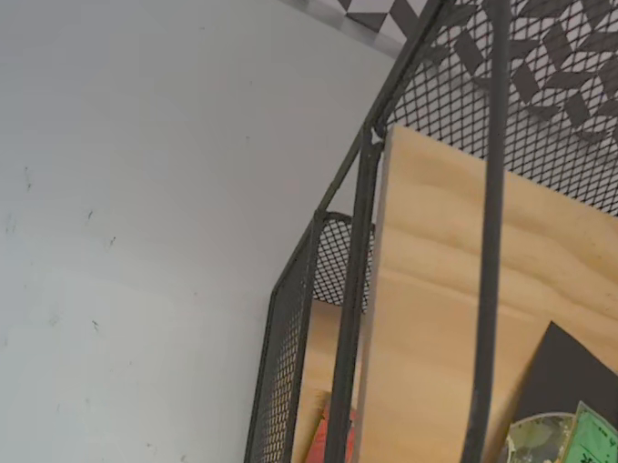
what depth is the point at (50, 315) at
~329 millimeters
what depth is the point at (229, 59) at
~422 millimeters
what depth is the point at (65, 186) at
~357 millimeters
